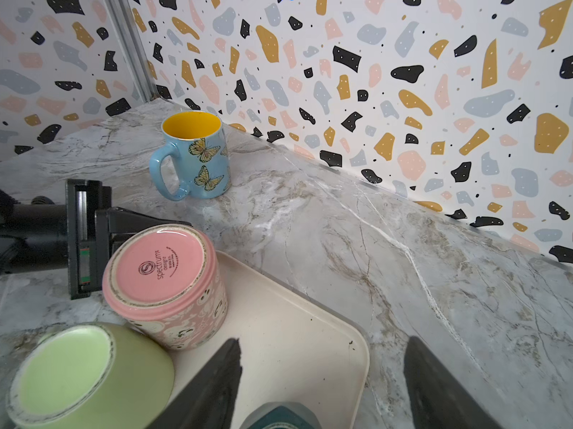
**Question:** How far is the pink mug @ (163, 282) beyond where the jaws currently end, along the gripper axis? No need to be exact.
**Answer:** about 10 cm

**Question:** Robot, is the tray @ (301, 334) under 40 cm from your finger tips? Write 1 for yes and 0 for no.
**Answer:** 1

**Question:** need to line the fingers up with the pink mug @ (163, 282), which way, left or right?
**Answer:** left

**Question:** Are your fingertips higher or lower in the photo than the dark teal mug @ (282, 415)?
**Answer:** higher

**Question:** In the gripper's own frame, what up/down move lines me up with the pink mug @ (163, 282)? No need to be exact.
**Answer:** 6 cm down

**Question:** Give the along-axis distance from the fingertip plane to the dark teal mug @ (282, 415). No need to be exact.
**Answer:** about 3 cm

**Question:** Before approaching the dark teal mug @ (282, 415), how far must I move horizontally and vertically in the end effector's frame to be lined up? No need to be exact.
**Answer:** 3 cm left; 10 cm down

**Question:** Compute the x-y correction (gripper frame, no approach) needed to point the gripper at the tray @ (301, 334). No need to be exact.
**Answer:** 3 cm left; 18 cm down

